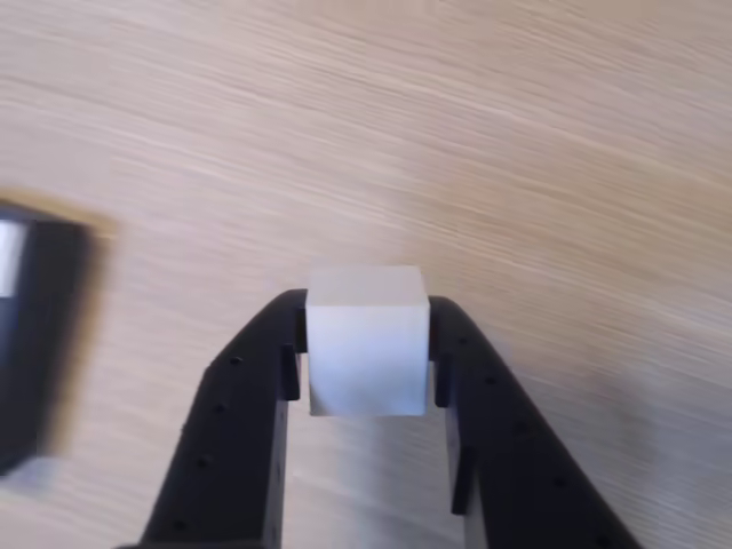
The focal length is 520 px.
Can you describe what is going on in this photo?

Two black gripper jaws hold a white block above a light surface with a wood grain. At the left edge there is a blurry dark object with a white patch and a brownish border.

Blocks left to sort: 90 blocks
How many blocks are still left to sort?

There are 90 blocks left to sort.

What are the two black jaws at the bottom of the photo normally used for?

Gripping and picking up objects

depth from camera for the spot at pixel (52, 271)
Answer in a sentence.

In this image, the depth of the spot at pixel (52, 271) is roughly 6.6 inches.

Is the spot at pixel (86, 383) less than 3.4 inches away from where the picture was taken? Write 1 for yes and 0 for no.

0

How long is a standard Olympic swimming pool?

50 metres

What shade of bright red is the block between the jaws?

It isn't red; it's white.

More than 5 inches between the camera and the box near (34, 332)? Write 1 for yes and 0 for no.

1

